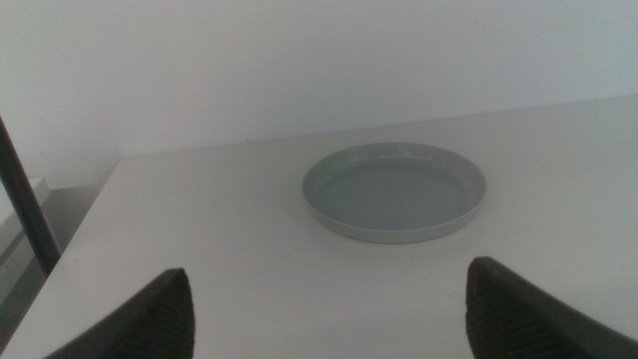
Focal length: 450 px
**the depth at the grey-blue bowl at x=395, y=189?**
about 49.2 centimeters

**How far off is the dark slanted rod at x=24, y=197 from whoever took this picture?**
about 39.8 centimeters

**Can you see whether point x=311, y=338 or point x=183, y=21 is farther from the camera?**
point x=183, y=21

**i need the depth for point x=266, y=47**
about 59.1 centimeters

